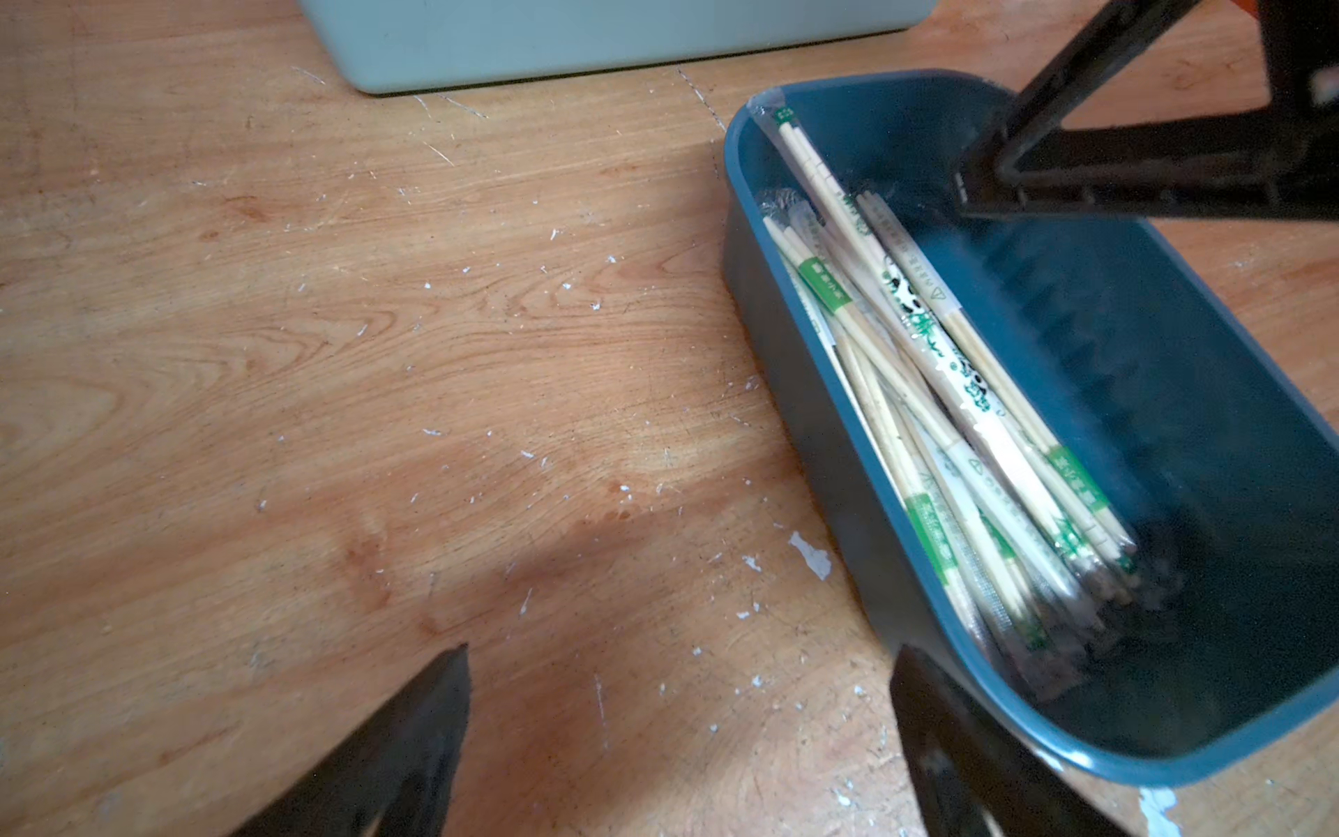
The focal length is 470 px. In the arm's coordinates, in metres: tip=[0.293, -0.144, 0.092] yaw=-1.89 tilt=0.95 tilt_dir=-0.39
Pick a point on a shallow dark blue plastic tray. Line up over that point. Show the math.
Shallow dark blue plastic tray: pixel (1211, 451)
Where the gripper would land: (653, 669)
Offset right in the image: about 0.216 m
Offset up in the image: about 0.072 m
Image right, in the arm's axes = (cos(yaw), sin(yaw)) = (cos(-1.89), sin(-1.89)) = (-0.314, -0.949)
Image up, in the arm's axes = (-sin(yaw), cos(yaw)) = (0.949, -0.314)
Move = offset right * image right + offset up * image up = 0.216 * (-0.314, -0.949) + 0.072 * (0.949, -0.314) = (0.001, -0.228) m
New position = tip + move = (0.293, -0.144) + (0.001, -0.228) = (0.294, -0.372) m
Length of the move = sqrt(0.001^2 + (-0.228)^2) = 0.228 m
Lined up before the move (within 0.02 m)? 0.228 >= 0.02, so no
